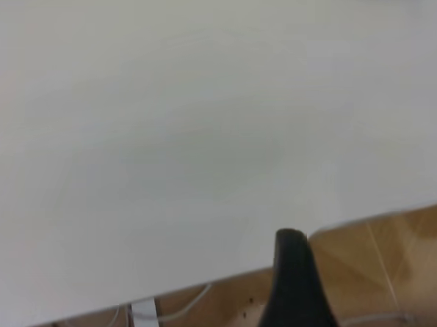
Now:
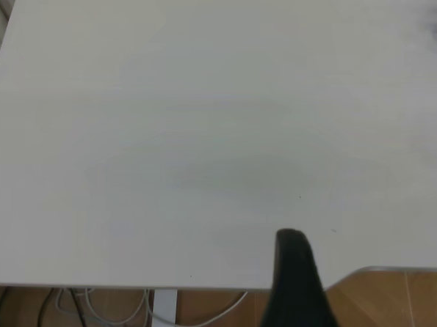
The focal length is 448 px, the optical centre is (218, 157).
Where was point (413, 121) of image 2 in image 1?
[332, 78]
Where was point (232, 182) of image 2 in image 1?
[171, 180]
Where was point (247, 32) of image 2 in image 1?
[151, 21]
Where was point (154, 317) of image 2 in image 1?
[135, 316]
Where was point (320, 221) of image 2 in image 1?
[266, 198]
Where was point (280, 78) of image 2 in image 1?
[196, 61]
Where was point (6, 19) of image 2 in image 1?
out of view
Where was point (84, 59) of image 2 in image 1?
out of view
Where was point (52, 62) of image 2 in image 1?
out of view
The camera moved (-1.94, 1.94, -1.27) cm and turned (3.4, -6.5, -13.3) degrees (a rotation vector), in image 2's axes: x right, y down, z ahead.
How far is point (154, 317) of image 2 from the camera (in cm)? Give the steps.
Same point in image 1: (135, 316)
Lens distortion: small
Corrected for the turn = (135, 316) rotated by (-3.4, 6.5, 13.3) degrees = (148, 325)
Shift in y = 325 - 317 = 8 px, too small to triangulate
Estimated depth ≈ 168.7 cm
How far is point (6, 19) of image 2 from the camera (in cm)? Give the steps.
Same point in image 1: out of view, so can't triangulate
Estimated depth ≈ 69.1 cm
